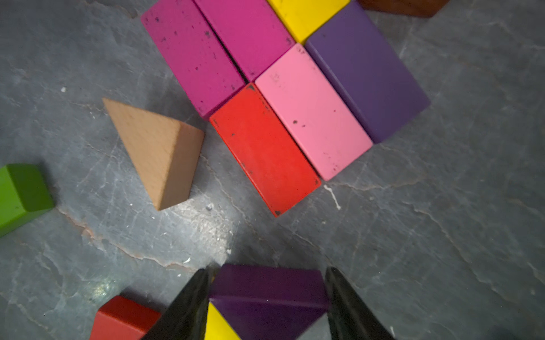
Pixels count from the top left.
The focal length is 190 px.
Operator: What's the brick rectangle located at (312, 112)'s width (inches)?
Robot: 1.1 in
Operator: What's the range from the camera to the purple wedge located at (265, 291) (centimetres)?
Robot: 9.1 cm
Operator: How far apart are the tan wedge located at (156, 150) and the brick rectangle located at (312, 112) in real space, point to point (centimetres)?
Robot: 7.6 cm
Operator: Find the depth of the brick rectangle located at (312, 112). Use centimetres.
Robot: 9.4 cm
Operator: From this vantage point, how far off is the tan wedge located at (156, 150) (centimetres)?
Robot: 8.7 cm
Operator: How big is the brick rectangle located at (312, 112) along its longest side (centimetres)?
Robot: 6.0 cm
